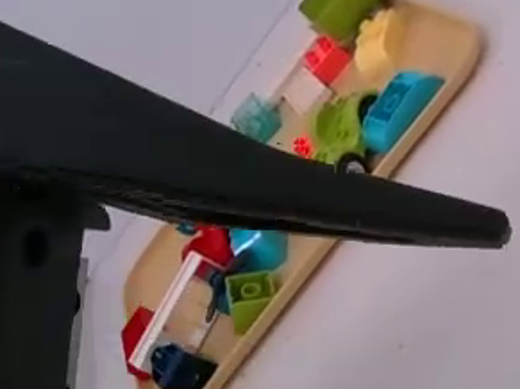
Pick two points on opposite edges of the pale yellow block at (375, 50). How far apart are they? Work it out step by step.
Actual size ≈ 5.9 cm
Opposite edges: (367, 76), (391, 7)
Size in pixels = sqrt((391 - 367)^2 + (76 - 7)^2) = 73 px
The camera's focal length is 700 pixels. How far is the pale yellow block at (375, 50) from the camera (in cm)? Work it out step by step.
Depth = focal length * actual size / size in pixels = 700 * 5.9 / 73 = 56.6 cm
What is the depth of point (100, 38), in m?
0.72
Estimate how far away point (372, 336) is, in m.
0.41
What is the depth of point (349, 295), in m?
0.44
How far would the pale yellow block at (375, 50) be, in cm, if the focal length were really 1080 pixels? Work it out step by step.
Depth = focal length * actual size / size in pixels = 1080 * 5.9 / 73 = 87.3 cm
